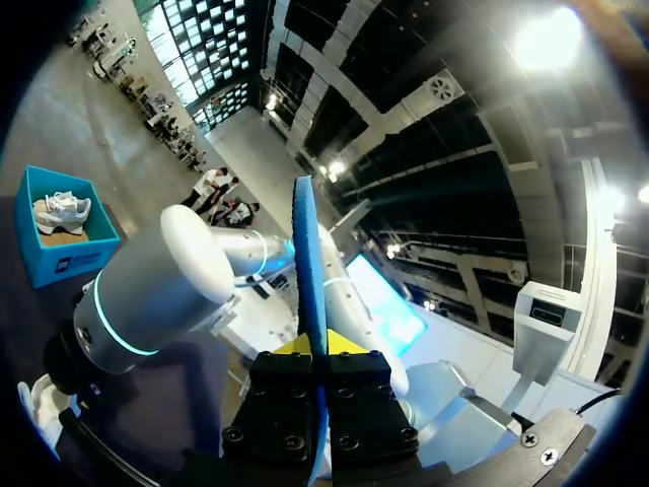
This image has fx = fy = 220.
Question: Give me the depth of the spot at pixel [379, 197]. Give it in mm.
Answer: 6026 mm

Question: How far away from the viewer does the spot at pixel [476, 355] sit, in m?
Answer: 1.681 m

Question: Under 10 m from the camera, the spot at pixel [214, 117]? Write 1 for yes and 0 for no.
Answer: 1

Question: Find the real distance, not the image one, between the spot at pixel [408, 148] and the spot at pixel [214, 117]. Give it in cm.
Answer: 701.0 cm

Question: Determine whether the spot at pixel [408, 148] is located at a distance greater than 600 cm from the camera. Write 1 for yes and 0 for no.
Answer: 0

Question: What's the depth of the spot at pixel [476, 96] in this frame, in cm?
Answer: 204.6 cm

